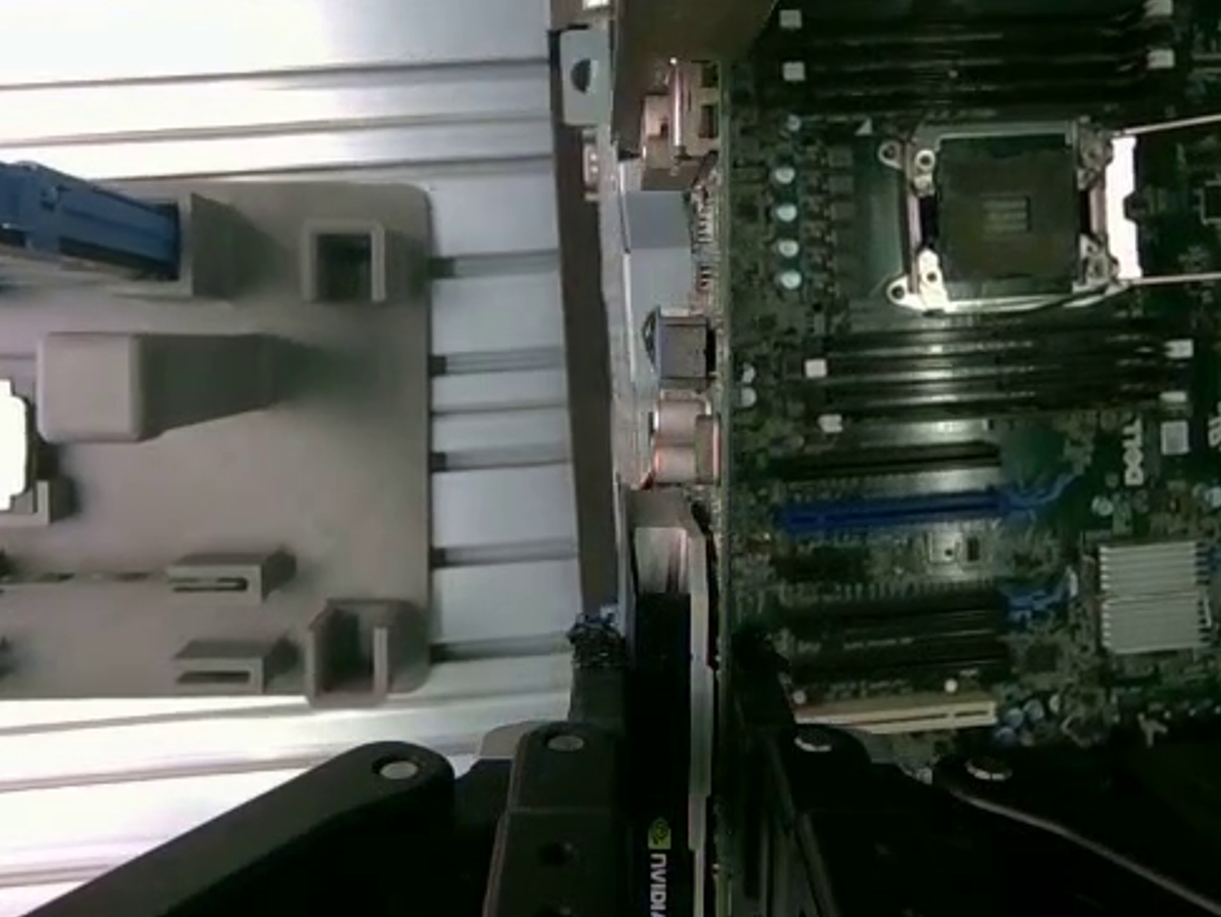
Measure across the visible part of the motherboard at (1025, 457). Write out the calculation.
Real span ≈ 30.2 cm
Edge pixels: (1008, 3), (1037, 741)
Span in pixels = √((1037 − 1008)² + (741 − 3)²) = 739 px
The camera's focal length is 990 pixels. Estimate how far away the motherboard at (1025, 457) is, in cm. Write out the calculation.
Depth = focal length × real span ÷ span in pixels = 990 × 30.2 ÷ 739 = 40.5 cm
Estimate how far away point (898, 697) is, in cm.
40.0
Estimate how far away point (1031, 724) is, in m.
0.41
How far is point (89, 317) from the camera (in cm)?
39.2
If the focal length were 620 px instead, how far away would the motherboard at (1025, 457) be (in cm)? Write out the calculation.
Depth = focal length × real span ÷ span in pixels = 620 × 30.2 ÷ 739 = 25.3 cm
